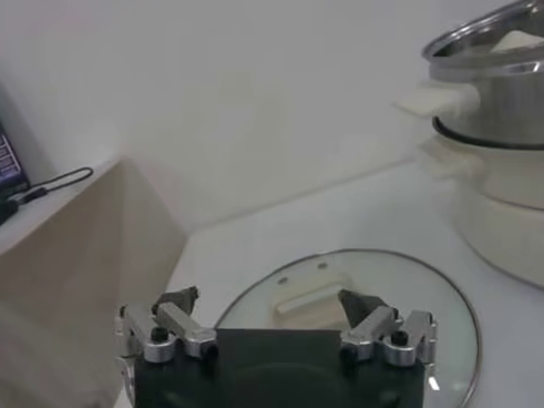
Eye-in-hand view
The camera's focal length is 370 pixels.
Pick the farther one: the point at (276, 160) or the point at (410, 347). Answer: point at (276, 160)
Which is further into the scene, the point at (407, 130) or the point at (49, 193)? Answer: point at (407, 130)
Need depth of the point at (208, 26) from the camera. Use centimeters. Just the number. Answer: 58.7
